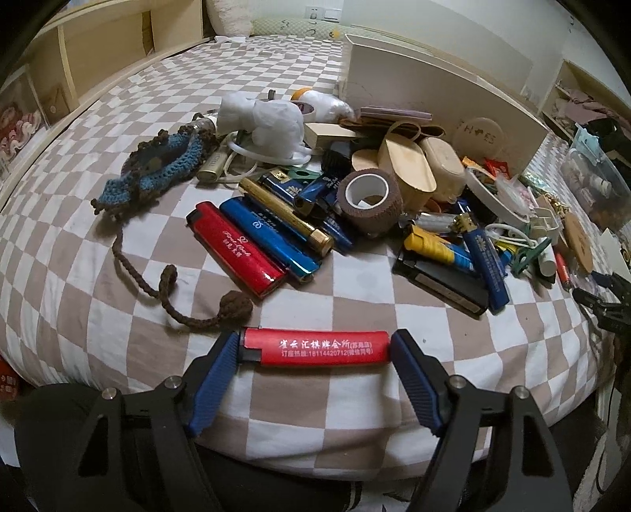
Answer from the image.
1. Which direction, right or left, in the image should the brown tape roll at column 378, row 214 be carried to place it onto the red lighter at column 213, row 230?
Left
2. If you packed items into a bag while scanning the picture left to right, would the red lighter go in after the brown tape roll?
No
